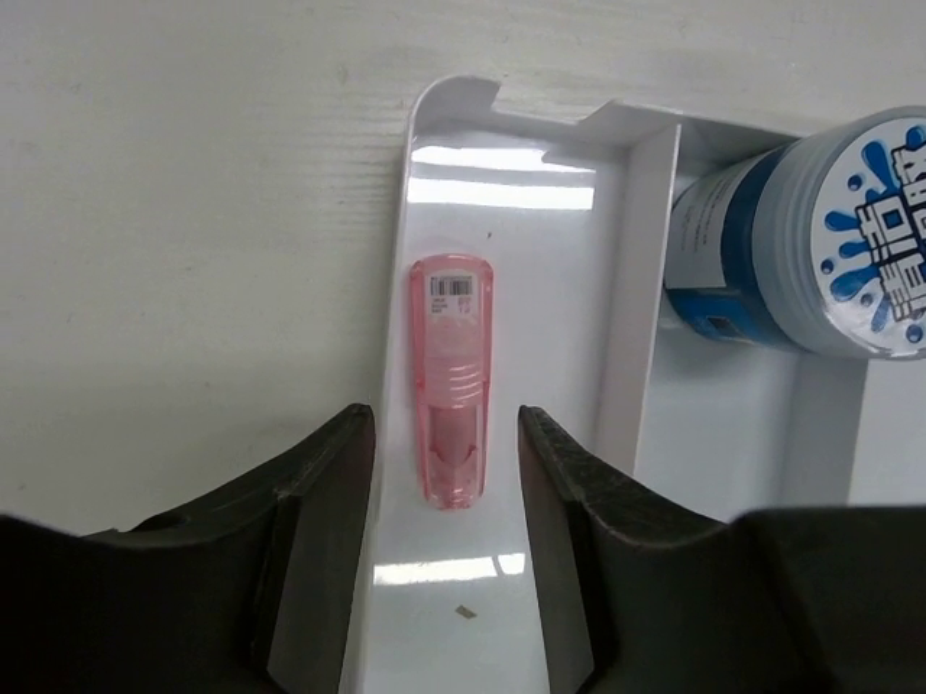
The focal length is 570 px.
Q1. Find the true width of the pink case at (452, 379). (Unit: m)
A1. Roughly 0.025 m.

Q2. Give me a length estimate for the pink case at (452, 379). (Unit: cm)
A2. Roughly 8.5 cm.

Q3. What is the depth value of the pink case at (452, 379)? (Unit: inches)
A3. Roughly 7.2 in.

